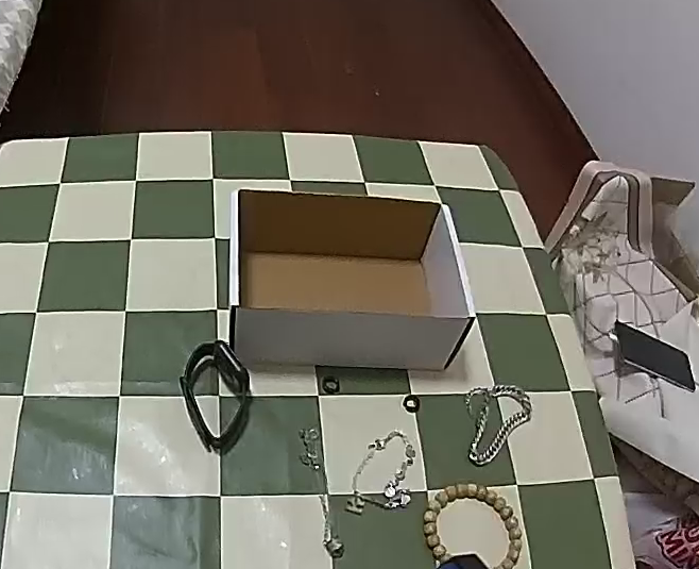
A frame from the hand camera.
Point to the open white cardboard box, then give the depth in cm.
(347, 337), 49 centimeters

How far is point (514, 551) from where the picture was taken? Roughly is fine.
45 centimeters

